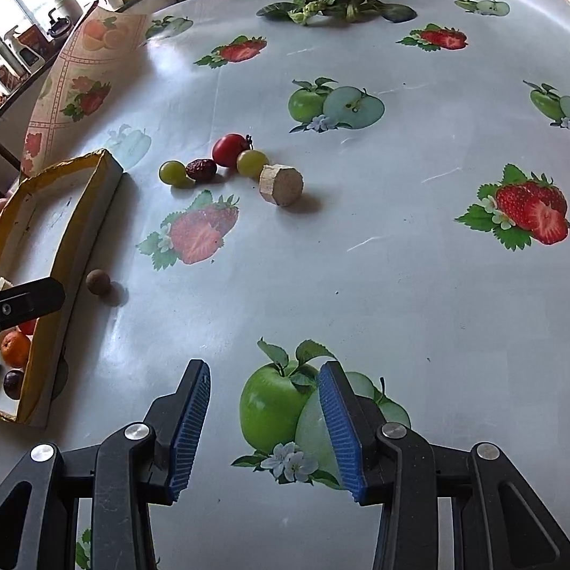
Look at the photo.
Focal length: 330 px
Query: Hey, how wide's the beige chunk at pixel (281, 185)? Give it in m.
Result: About 0.033 metres
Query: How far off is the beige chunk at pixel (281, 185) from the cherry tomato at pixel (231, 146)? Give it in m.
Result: About 0.070 metres
